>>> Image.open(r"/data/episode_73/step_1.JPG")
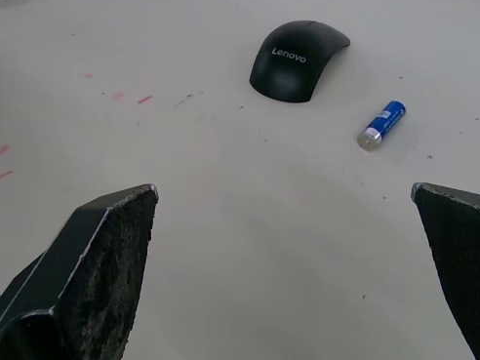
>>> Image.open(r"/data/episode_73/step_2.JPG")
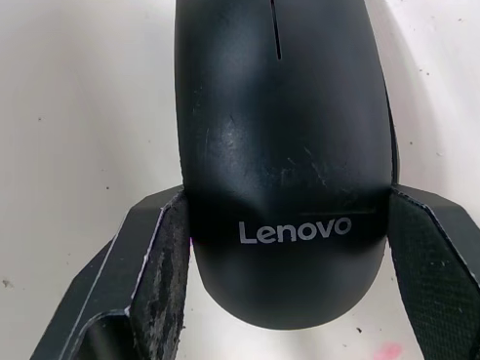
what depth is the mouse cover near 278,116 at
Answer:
86 millimeters
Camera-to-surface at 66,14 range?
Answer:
133 millimeters
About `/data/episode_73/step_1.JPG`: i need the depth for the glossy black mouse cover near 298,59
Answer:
263 millimeters
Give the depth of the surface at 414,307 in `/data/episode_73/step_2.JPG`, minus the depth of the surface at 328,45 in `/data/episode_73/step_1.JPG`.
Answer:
-201 millimeters
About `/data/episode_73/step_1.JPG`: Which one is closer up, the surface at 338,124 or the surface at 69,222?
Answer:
the surface at 69,222
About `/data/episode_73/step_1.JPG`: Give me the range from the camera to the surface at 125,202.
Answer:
80 millimeters
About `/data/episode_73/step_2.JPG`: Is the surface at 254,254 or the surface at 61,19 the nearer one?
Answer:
the surface at 254,254
